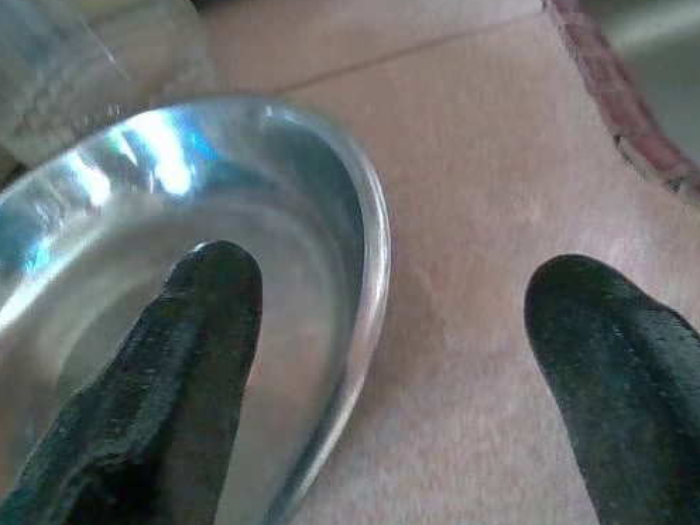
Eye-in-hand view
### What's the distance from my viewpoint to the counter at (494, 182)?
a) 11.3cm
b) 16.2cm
b)

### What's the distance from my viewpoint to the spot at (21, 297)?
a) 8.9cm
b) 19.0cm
b)

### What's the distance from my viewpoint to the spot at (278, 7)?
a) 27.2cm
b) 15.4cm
a)

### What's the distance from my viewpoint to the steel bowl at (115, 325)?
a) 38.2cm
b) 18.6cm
b)

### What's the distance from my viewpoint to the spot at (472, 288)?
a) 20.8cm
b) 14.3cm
b)

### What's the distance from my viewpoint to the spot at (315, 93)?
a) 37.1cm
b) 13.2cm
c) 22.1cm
c)

